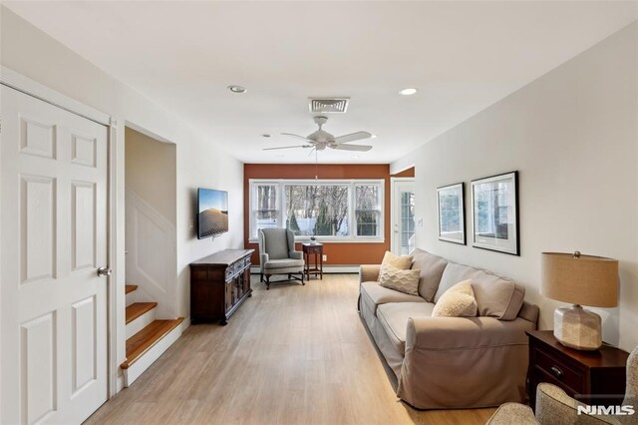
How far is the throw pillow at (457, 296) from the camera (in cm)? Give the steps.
Endpoints: (432, 309), (477, 309)
Actual size ≈ 36.2 cm
Size in the image = 477 − 432 = 45 px
Focal length ≈ 310 px
Distance = focal length × actual size / size in the image = 310 × 36.2 / 45 = 249.4 cm
